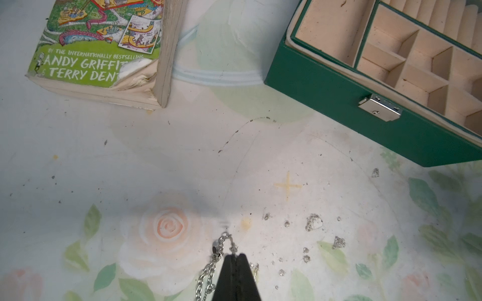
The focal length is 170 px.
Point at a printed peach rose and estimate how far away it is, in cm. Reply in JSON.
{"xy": [164, 252], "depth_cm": 17.6}
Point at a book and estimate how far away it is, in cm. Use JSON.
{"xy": [106, 48], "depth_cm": 16.8}
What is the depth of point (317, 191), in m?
0.200
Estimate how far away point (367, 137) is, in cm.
21.6
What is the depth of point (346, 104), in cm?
18.5
